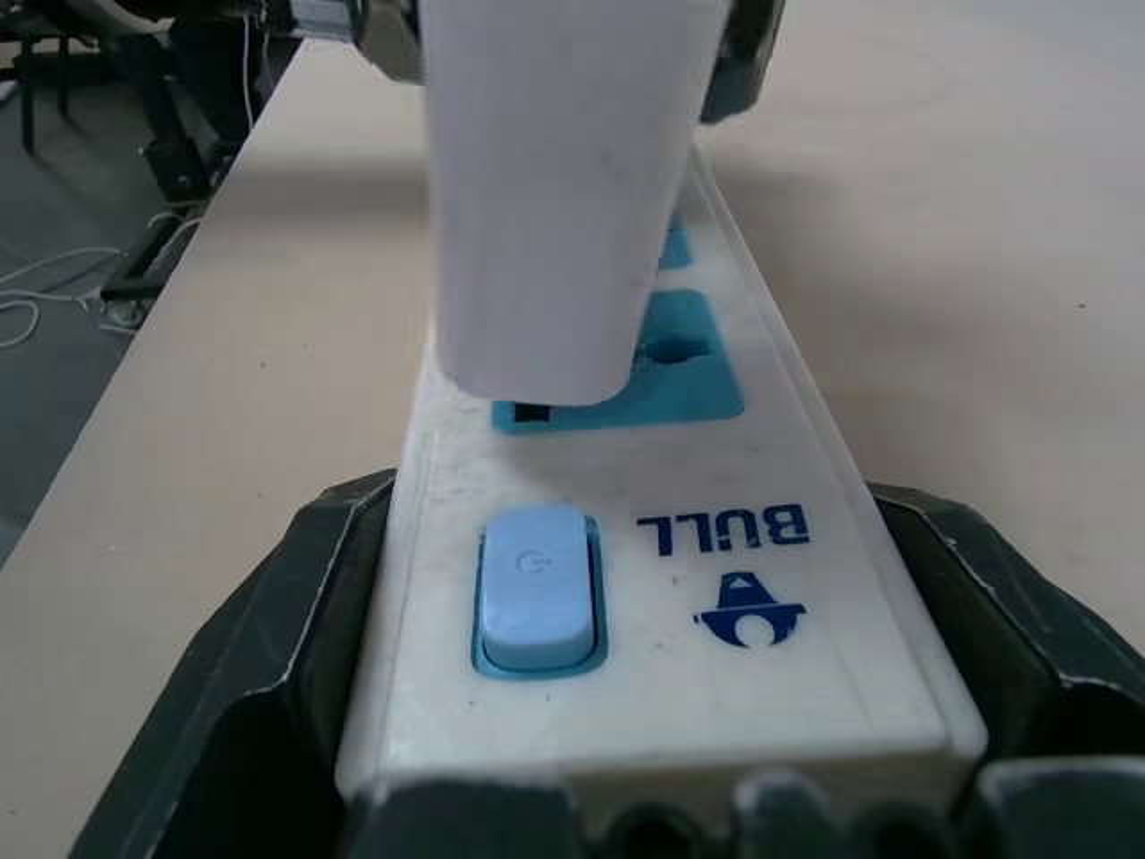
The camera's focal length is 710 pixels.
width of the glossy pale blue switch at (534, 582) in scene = 1 cm
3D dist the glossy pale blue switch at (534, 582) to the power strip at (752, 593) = 2 cm
